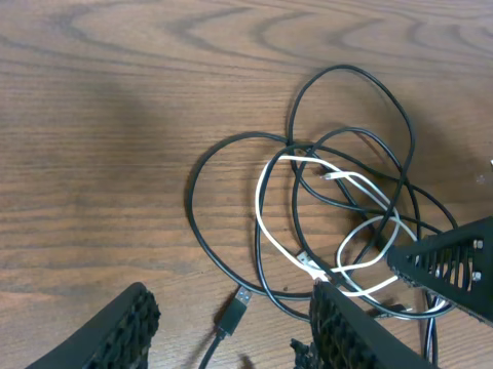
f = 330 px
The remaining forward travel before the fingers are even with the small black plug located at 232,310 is 12.6cm.
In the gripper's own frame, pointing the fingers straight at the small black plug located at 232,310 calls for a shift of 0.1cm right and 13.7cm down.
